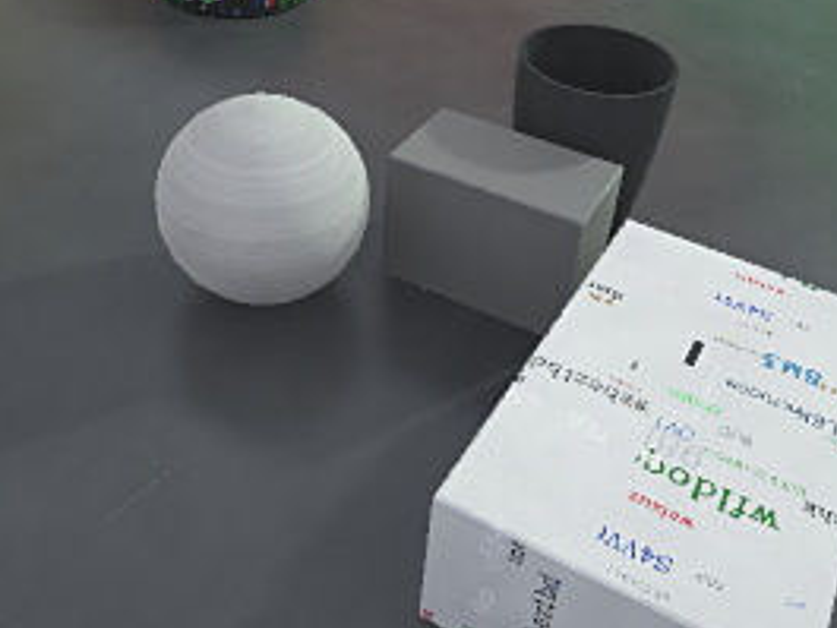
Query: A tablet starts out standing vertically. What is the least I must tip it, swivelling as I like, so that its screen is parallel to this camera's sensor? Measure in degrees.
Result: 42°
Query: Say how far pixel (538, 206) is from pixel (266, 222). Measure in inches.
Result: 3.2 in
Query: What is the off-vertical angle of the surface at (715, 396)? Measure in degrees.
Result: 90°
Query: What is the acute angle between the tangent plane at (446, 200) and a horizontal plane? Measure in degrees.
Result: 90°
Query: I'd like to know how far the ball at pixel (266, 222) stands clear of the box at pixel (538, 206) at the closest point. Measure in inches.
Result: 0.2 in
